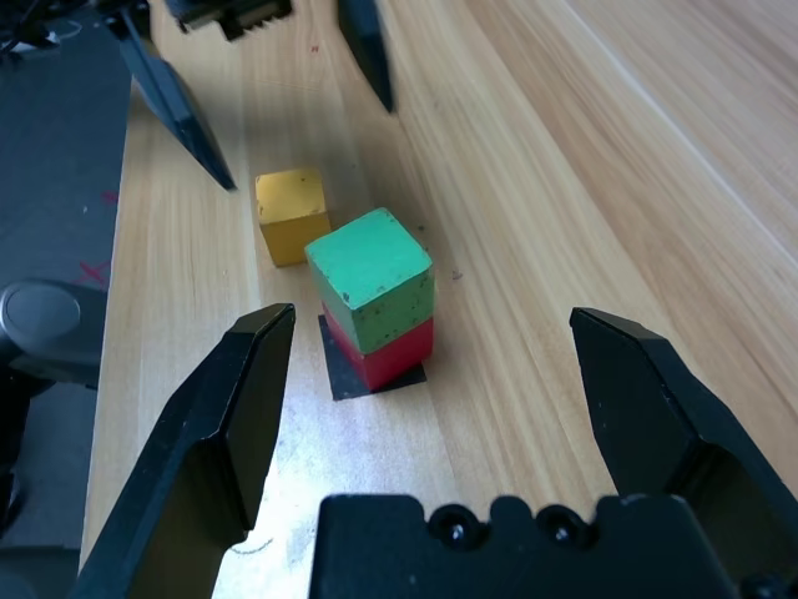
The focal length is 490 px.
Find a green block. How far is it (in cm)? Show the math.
Pixel: (372, 271)
Opposite edges: (344, 226), (407, 331)
Apparent size = √((407 - 344)² + (331 - 226)²) = 122 px
Actual size ≈ 5.4 cm
Depth = focal length · actual size / apparent size = 490 · 5.4 / 122 = 21.7 cm
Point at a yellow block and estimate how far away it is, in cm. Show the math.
Pixel: (292, 211)
Opposite edges: (284, 171), (301, 262)
Apparent size = √((301 - 284)² + (262 - 171)²) = 93 px
Actual size ≈ 5.6 cm
Depth = focal length · actual size / apparent size = 490 · 5.6 / 93 = 29.5 cm
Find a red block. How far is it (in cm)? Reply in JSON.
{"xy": [394, 358], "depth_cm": 24.0}
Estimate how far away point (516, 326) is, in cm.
26.9
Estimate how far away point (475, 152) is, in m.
0.352
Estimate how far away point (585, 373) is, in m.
0.122
